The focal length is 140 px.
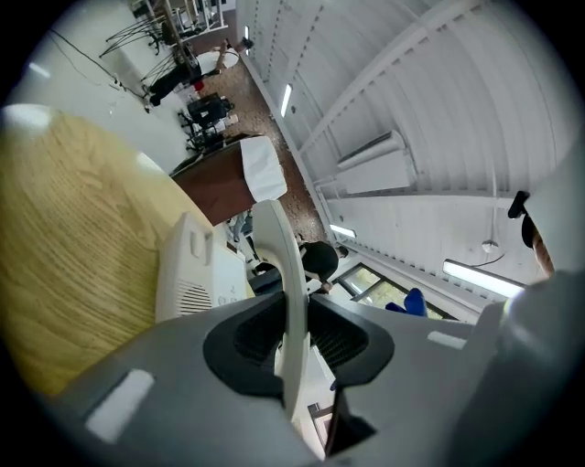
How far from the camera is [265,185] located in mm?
821

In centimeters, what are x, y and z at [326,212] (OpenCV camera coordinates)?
(110.4, -68.7, 439.3)

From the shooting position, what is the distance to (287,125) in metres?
3.85

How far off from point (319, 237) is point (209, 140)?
420.7 centimetres

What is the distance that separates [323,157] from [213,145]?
2850 mm

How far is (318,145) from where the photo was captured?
10.794 feet

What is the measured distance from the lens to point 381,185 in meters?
1.82

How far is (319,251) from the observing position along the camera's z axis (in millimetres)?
1899

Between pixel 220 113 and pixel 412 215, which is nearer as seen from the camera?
pixel 412 215

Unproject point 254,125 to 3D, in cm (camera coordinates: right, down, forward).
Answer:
(-121.1, -335.6, 354.9)

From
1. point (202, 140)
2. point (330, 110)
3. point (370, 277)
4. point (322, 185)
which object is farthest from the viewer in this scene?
point (322, 185)

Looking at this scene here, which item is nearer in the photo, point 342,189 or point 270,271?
point 270,271

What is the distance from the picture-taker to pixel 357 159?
2.01m

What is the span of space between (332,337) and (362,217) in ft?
11.67

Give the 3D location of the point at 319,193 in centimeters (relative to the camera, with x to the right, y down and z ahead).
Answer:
(82.1, -124.8, 412.4)

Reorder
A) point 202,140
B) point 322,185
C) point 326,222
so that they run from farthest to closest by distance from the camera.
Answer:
point 326,222, point 322,185, point 202,140

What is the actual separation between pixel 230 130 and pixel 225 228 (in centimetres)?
321.3

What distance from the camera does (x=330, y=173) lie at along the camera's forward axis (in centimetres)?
348.2

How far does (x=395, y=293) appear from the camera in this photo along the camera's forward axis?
7.925 ft

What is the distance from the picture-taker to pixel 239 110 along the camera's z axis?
3.29 m

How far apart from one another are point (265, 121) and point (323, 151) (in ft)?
7.42

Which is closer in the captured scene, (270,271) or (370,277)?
(270,271)

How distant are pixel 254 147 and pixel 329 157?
3.09 m
